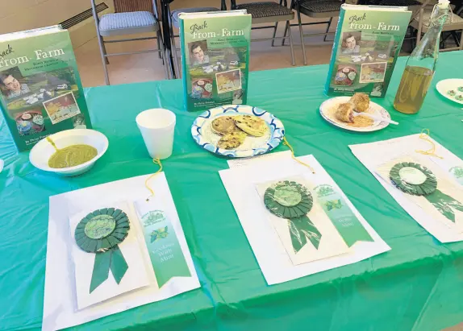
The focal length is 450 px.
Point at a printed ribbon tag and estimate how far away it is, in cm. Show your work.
Position in the image: (161, 243)
Endpoints: (143, 200), (174, 276)
Apparent size = sqrt((174 - 143)^2 + (276 - 200)^2) = 82 px
Actual size: about 13.3 cm
Distance = focal length * actual size / apparent size = 450 * 13.3 / 82 = 73.0 cm
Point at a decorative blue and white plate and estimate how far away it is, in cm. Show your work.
Position in the image: (249, 141)
Endpoints: (191, 129), (284, 134)
Apparent size = sqrt((284 - 191)^2 + (134 - 129)^2) = 93 px
Actual size: about 19.7 cm
Distance = focal length * actual size / apparent size = 450 * 19.7 / 93 = 95.3 cm
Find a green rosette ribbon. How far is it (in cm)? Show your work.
Position in the image: (104, 242)
Endpoints: (102, 208), (106, 279)
Apparent size = sqrt((106 - 102)^2 + (279 - 208)^2) = 71 px
Actual size: about 11.2 cm
Distance = focal length * actual size / apparent size = 450 * 11.2 / 71 = 71.0 cm
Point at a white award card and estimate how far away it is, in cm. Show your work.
Position in the image: (89, 262)
Endpoints: (93, 304), (126, 203)
Apparent size = sqrt((126 - 93)^2 + (304 - 203)^2) = 106 px
Actual size: about 15.9 cm
Distance = focal length * actual size / apparent size = 450 * 15.9 / 106 = 67.5 cm
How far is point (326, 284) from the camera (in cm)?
70.2
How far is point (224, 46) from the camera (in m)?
0.988
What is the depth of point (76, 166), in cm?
82.7
